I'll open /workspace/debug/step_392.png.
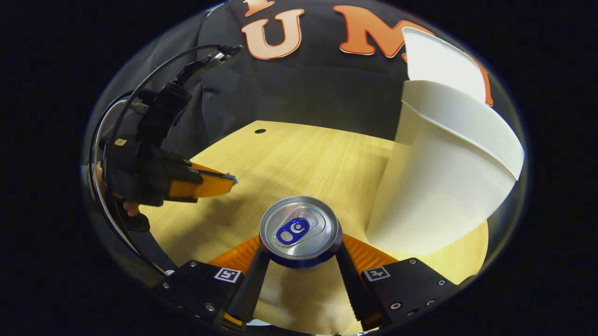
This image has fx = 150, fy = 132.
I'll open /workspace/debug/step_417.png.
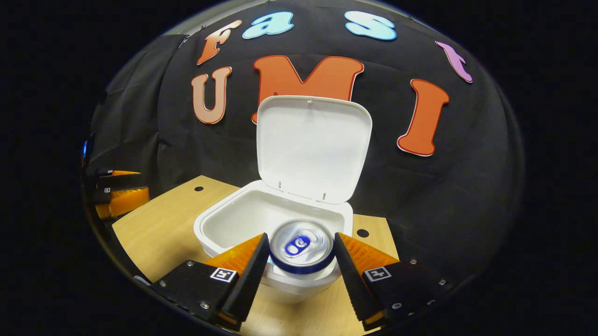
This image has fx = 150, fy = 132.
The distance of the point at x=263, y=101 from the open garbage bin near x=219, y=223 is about 24.6 cm.
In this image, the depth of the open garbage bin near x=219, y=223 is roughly 20.8 cm.
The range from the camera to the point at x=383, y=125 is 38.8 cm.
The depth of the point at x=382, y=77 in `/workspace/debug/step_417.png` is 30.5 cm.
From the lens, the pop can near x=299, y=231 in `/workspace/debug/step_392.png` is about 10.6 cm away.
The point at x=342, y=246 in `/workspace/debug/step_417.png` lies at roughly 11.1 cm from the camera.
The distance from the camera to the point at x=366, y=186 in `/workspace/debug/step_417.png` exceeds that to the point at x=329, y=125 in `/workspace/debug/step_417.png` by 31.0 cm.
